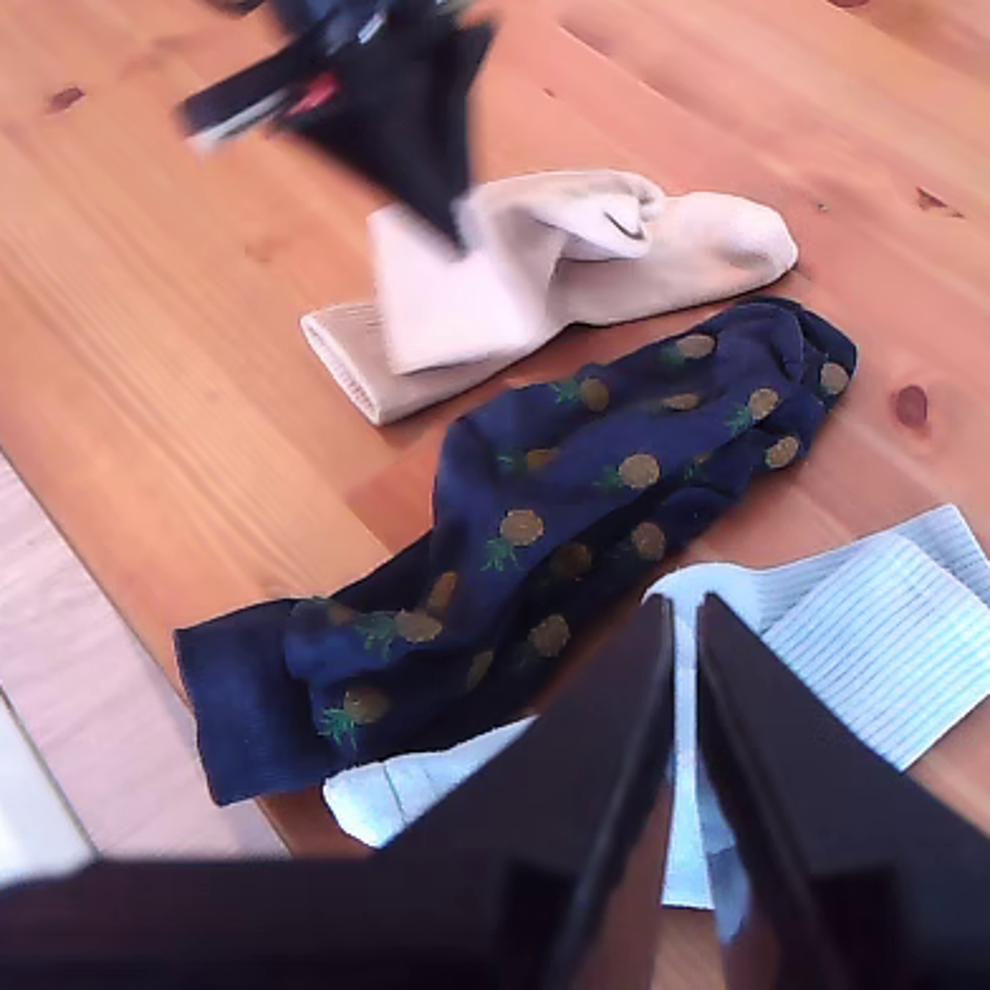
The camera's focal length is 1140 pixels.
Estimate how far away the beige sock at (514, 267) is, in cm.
52.2
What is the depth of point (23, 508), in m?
0.449
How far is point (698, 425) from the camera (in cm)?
43.3
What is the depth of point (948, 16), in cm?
68.6
